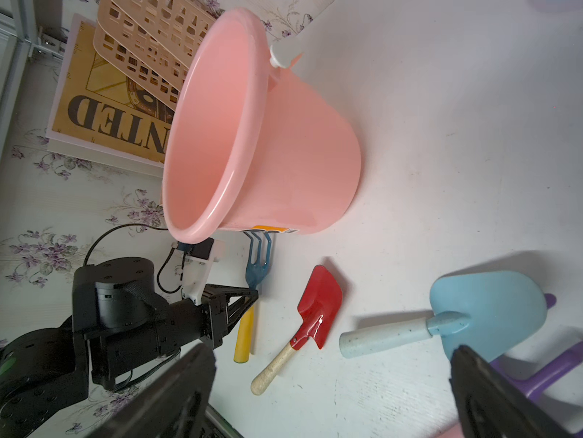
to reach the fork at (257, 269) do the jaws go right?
No

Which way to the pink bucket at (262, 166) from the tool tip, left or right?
It's left for the pink bucket at (262, 166).

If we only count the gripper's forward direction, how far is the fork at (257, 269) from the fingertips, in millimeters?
Looks like 304 millimeters.

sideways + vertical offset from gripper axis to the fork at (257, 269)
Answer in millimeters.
To center the fork at (257, 269) on the tool axis, the gripper moves 132 millimeters to the left and 197 millimeters down.

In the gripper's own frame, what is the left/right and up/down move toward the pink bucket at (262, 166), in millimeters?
You'd move 56 millimeters to the left and 31 millimeters up.

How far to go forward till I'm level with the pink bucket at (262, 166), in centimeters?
Still 14.2 centimeters.

